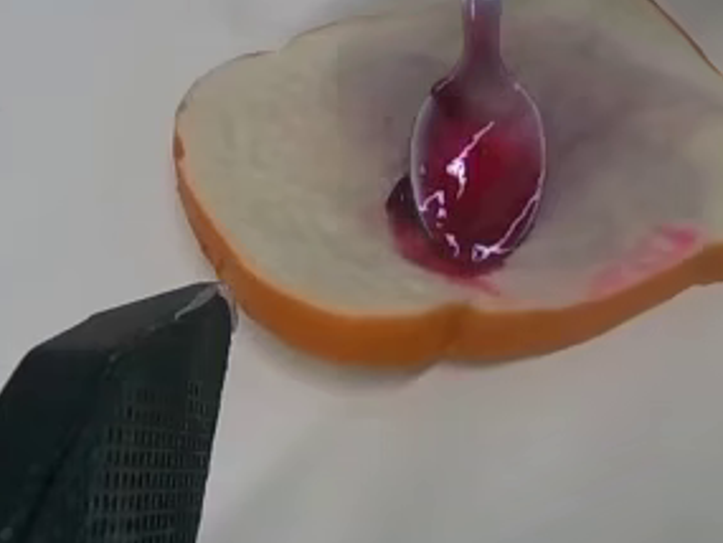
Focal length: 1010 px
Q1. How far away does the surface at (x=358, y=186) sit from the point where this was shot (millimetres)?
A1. Approximately 213 mm

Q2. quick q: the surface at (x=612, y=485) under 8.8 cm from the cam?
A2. No

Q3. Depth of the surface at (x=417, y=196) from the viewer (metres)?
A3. Approximately 0.201 m

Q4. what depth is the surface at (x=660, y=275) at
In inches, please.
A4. Approximately 7.9 in

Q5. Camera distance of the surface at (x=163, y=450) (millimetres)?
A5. Approximately 86 mm

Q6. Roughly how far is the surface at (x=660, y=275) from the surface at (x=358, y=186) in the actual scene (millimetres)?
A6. Approximately 65 mm

